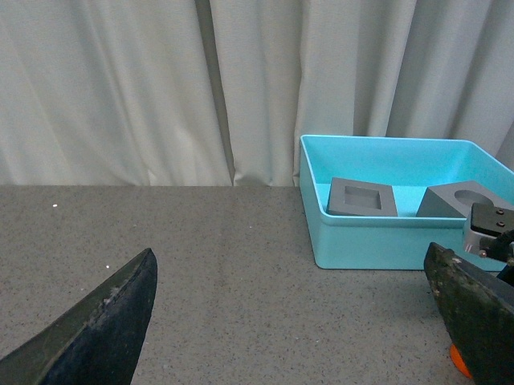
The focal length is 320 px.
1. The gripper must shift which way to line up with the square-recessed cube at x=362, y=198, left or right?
Right, I think.
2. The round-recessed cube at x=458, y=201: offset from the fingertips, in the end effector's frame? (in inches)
Go 10.9 in to the right, 6.5 in down and 12.2 in forward.
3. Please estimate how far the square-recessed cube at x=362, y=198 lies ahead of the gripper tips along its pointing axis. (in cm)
Approximately 33.1 cm.
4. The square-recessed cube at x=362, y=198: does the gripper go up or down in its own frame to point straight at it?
Shift down.
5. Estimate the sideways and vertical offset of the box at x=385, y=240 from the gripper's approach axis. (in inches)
In the tool frame, pointing the fingers straight at the box at x=385, y=240 calls for a shift of 6.1 in to the right and 7.3 in down.
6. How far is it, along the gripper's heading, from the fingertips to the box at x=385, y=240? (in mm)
That'd be 248 mm.
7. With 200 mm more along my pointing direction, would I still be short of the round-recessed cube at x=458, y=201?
yep
